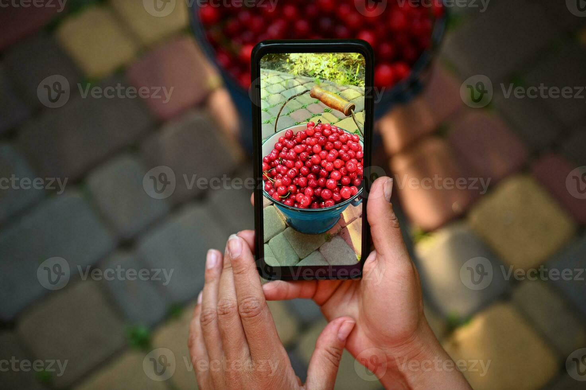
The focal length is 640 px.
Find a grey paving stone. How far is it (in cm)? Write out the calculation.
Position in the image: (82, 133)
Endpoints: (25, 154), (146, 108)
Apparent size = sqrt((146 - 25)^2 + (154 - 108)^2) = 129 px
True size: about 13.0 cm
Distance from the camera = focal length * true size / apparent size = 640 * 13.0 / 129 = 64.5 cm
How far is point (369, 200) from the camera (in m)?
0.486
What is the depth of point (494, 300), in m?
0.616
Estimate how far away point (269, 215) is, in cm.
50.0
